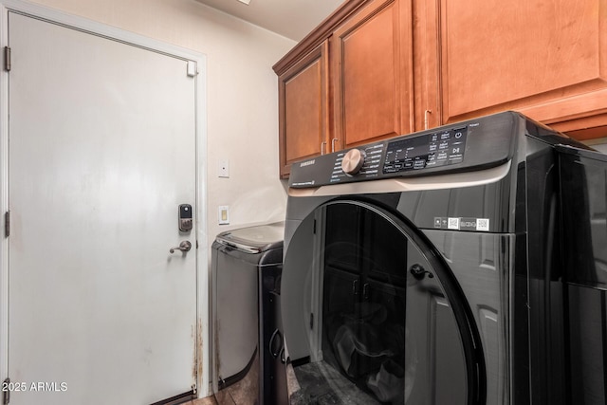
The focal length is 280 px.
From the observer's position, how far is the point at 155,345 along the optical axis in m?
1.56

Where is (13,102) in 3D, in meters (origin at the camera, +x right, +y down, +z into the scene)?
(-1.33, -0.46, 1.27)

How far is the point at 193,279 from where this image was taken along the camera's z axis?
5.55ft

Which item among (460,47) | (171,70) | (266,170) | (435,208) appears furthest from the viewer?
(266,170)

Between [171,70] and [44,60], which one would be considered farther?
[171,70]

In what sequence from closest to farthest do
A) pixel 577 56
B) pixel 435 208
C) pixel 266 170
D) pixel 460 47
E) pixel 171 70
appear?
pixel 435 208 → pixel 577 56 → pixel 460 47 → pixel 171 70 → pixel 266 170

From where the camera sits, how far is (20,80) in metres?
1.28

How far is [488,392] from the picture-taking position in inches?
17.6

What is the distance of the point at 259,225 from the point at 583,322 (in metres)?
1.55

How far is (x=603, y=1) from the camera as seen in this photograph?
2.29 feet

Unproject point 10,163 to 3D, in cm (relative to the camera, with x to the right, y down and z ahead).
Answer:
(-134, -18, 126)

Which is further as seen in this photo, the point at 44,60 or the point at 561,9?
the point at 44,60

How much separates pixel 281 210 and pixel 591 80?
167cm

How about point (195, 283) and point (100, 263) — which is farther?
point (195, 283)

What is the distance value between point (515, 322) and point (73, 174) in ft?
5.89

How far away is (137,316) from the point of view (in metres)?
1.52

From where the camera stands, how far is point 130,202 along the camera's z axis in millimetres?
1520

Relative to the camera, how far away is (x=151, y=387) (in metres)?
1.54

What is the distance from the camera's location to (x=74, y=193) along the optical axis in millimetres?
1389

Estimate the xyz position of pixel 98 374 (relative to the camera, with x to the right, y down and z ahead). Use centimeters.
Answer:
(-106, 88, 142)

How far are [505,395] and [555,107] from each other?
2.59 feet

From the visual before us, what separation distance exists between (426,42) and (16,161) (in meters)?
1.87

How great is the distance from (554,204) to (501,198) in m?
0.17
